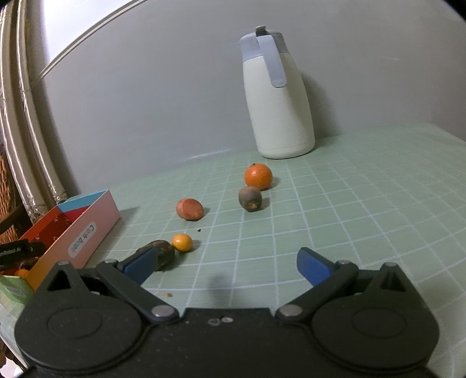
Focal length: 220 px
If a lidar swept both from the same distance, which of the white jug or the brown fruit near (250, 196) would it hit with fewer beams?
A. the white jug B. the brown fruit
B
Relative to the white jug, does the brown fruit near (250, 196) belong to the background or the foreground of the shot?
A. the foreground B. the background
A
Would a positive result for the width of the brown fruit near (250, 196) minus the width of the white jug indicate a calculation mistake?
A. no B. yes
B
